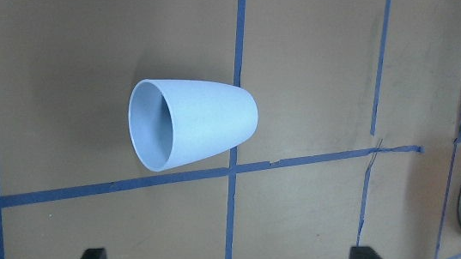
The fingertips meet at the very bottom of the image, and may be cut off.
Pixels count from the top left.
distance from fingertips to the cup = 18 cm
